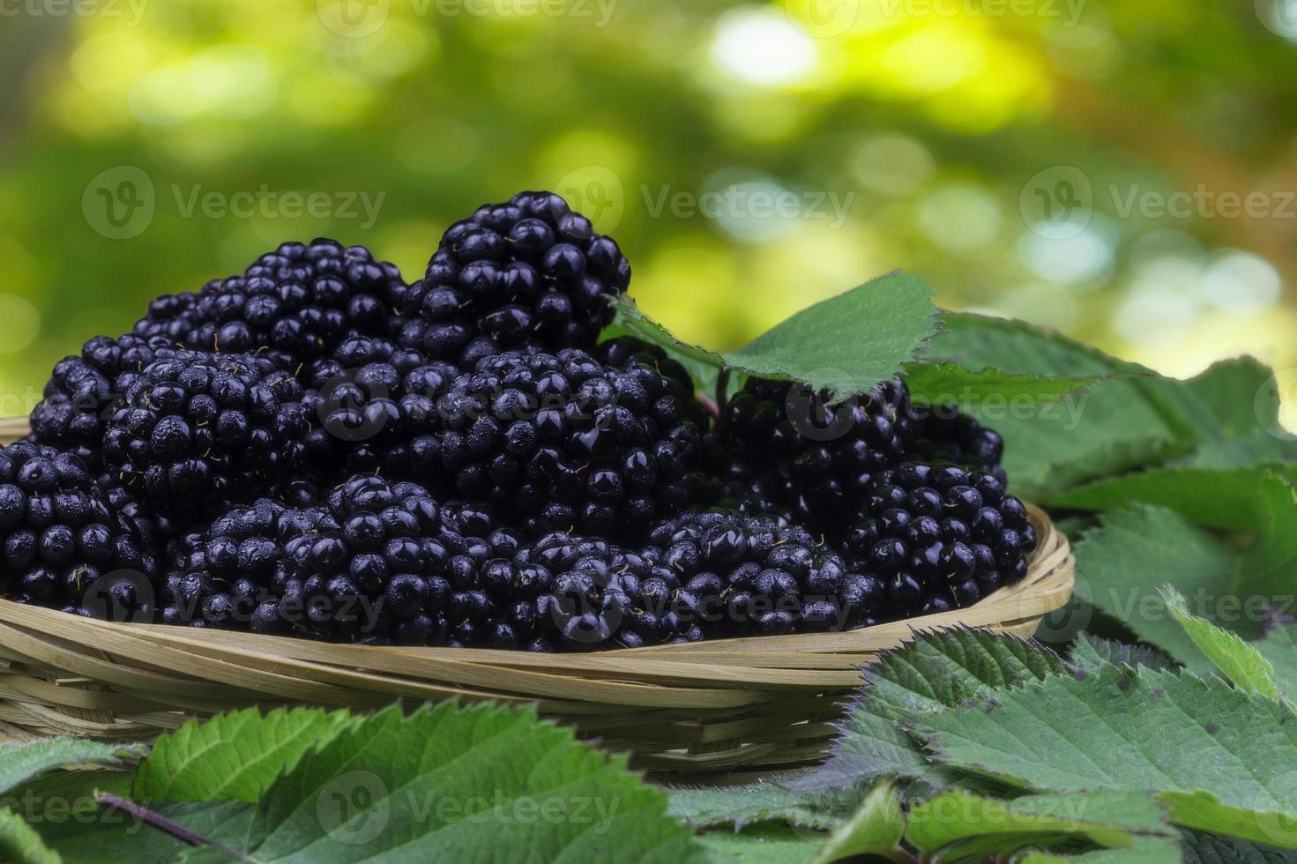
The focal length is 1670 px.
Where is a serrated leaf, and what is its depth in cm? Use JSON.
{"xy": [458, 797], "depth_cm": 15.5}
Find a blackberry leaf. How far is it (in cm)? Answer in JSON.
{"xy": [921, 696], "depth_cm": 17.9}
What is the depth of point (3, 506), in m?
0.190
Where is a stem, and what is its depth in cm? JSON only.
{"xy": [164, 824], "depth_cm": 15.7}
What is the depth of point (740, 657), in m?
0.177
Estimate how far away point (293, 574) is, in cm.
18.3
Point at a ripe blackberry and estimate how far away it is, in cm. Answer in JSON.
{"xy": [570, 440], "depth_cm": 20.0}
